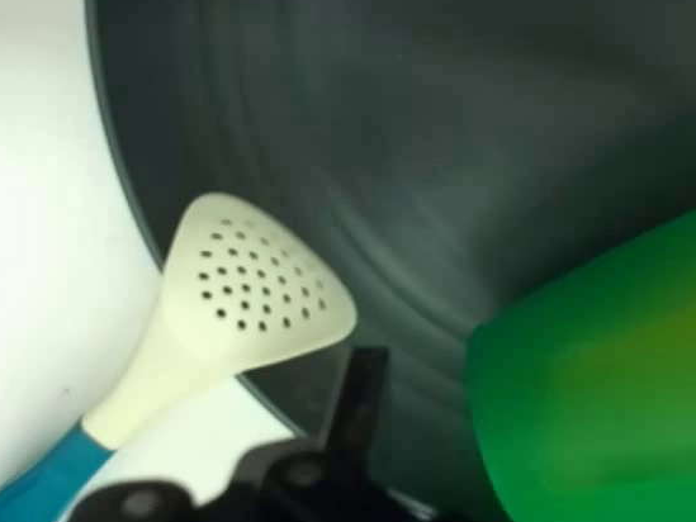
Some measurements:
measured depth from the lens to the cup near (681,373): 0.18 m.
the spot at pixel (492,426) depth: 0.20 m.
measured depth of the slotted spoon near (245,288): 0.19 m.
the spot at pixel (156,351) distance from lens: 0.21 m.
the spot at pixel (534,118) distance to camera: 0.22 m.
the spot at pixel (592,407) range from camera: 0.19 m.
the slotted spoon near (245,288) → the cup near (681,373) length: 0.09 m.
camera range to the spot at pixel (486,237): 0.24 m.
